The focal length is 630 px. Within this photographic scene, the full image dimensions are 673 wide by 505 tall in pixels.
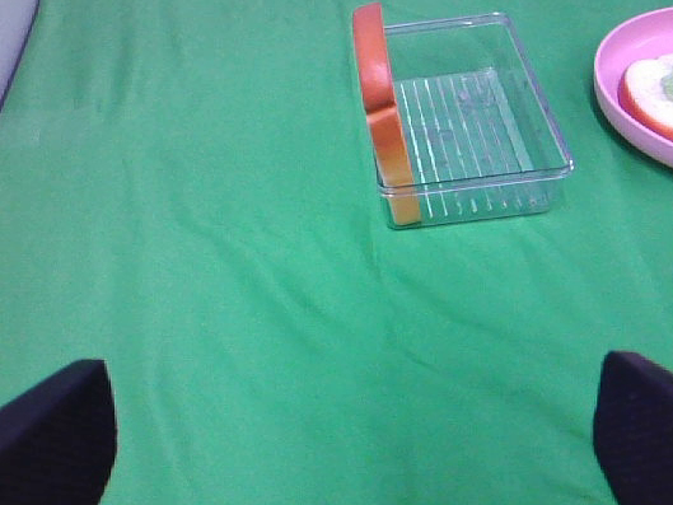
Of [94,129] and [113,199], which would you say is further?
[94,129]

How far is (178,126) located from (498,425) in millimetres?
363

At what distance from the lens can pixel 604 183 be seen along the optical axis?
18.42 inches

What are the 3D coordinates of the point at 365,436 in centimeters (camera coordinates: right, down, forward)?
(1.7, 10.7, 36.8)

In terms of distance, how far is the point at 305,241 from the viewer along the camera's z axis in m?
0.460

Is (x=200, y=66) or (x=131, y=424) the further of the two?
(x=200, y=66)

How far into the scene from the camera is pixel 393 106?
0.378 metres

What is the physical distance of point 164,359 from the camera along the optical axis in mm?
410

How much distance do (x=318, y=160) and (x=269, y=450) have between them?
0.778 feet

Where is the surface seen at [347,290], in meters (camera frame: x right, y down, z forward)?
(0.008, 0.026, 0.429)

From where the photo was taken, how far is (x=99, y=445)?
0.116 metres

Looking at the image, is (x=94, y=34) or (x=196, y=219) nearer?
(x=196, y=219)

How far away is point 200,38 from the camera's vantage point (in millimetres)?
629

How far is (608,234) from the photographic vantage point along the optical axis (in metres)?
0.439

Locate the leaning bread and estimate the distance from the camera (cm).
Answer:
[375, 98], 37.5 cm

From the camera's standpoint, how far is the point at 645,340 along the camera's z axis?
38.9cm

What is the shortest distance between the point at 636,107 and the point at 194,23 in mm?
432

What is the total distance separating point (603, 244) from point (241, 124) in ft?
1.016
